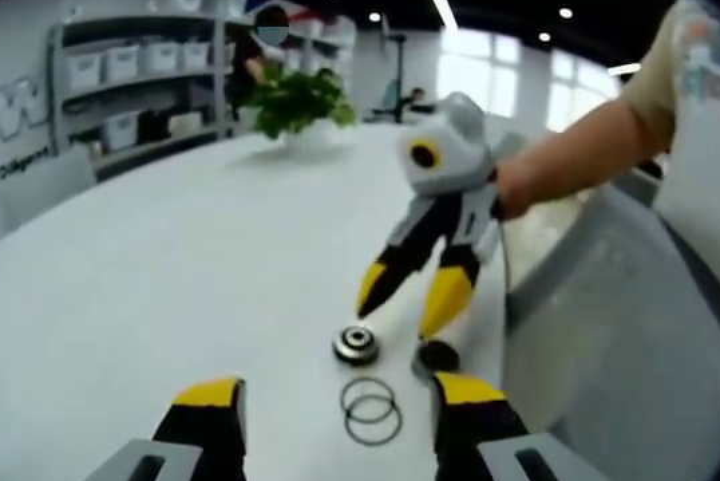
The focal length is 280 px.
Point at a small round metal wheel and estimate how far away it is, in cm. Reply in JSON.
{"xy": [355, 346], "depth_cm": 23.6}
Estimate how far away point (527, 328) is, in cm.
26.6
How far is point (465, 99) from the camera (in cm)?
19.5
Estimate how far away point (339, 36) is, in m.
3.386
